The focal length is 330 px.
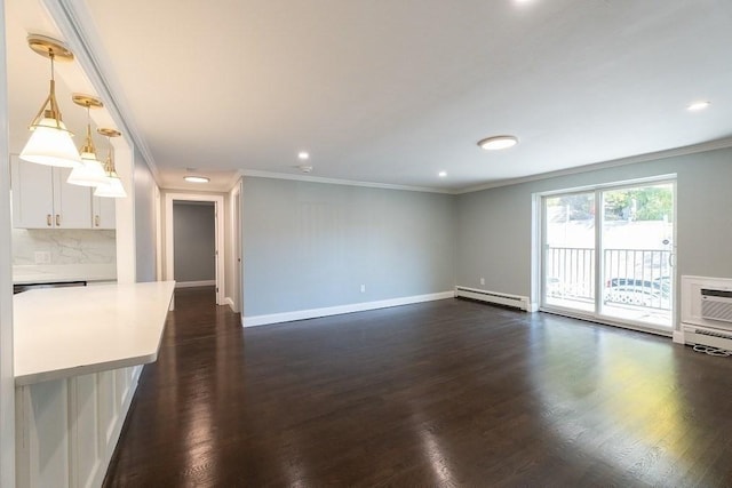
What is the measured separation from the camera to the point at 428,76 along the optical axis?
6.93 ft

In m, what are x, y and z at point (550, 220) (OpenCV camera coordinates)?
(3.19, -0.41, 5.62)

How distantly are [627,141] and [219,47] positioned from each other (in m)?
4.06

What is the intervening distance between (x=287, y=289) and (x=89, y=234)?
2.53 metres

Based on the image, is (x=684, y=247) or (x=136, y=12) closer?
(x=136, y=12)

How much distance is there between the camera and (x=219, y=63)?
195 cm

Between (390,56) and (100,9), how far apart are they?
141 centimetres

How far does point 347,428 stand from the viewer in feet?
7.38

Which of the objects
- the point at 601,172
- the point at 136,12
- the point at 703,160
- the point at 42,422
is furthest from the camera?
the point at 601,172

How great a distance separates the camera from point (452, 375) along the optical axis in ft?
10.1

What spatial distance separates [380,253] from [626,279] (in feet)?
12.4

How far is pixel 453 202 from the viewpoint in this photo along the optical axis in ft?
23.3

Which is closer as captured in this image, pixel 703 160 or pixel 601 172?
pixel 703 160

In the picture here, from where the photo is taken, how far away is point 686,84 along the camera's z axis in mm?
2234

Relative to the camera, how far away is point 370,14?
60.2 inches

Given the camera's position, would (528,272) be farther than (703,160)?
Yes

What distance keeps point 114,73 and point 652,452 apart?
4.02 m

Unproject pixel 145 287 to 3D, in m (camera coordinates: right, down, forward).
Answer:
(-1.64, 0.32, 2.43)

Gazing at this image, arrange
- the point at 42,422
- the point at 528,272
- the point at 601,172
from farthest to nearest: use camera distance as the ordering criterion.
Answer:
the point at 528,272, the point at 601,172, the point at 42,422

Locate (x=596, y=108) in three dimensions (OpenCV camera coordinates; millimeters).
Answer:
(1861, -1099, 2629)

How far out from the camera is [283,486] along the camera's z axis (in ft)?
5.68

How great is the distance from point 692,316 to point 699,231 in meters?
1.00

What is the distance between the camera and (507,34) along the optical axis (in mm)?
1691
